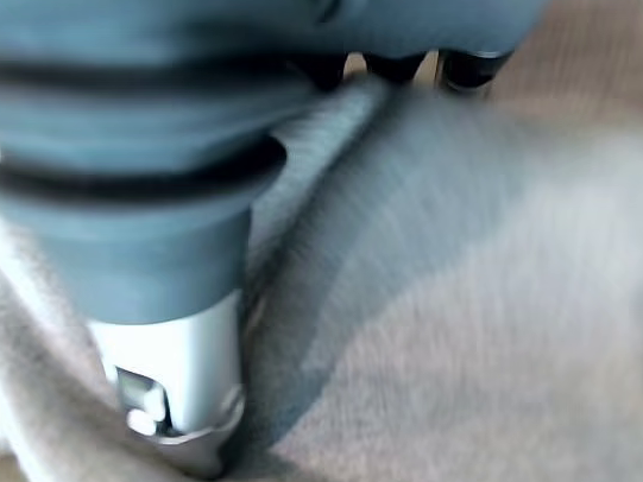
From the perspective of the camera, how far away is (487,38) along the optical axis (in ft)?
0.239

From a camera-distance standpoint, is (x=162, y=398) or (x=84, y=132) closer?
(x=84, y=132)

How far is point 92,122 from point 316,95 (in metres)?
0.048

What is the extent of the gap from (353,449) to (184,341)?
0.042m

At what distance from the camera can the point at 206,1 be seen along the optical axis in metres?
0.041

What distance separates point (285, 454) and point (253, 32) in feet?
0.253

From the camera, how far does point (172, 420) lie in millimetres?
69

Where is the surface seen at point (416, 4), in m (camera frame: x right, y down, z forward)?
(0.016, -0.041, 0.066)

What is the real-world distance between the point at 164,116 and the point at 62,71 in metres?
0.010

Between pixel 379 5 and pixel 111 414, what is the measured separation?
0.307 ft

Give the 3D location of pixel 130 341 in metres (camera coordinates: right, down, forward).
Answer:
(-0.033, 0.017, 0.063)

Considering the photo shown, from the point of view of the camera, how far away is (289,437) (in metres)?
0.077

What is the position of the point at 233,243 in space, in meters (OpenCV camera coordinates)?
(-0.015, 0.000, 0.062)

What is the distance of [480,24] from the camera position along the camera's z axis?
7.1 cm

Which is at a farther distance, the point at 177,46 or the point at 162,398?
the point at 162,398

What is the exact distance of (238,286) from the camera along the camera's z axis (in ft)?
0.222

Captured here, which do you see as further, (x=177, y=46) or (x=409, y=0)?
(x=409, y=0)

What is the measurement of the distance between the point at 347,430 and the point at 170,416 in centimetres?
3.5

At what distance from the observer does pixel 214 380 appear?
6.7 cm

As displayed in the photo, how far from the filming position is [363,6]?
62 mm

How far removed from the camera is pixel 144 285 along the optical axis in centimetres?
5.6
